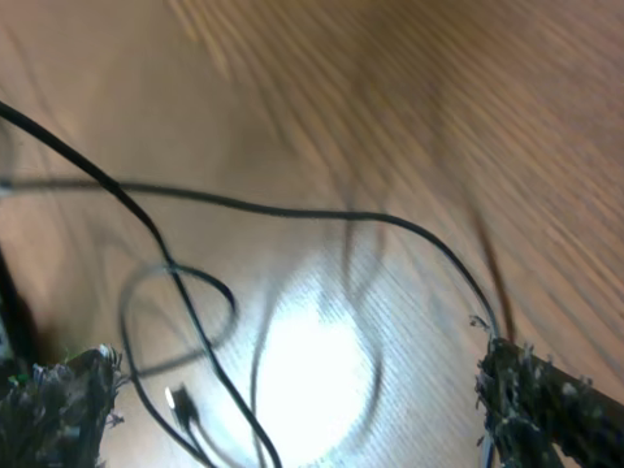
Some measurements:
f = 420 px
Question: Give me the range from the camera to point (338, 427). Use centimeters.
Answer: approx. 30.3cm

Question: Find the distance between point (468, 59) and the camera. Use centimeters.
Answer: approx. 27.5cm

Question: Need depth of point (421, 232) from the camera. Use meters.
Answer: approx. 0.284m

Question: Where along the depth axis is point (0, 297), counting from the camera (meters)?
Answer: approx. 0.492m

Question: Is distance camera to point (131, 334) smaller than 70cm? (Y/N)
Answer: Y

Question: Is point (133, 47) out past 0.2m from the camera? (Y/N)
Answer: Y

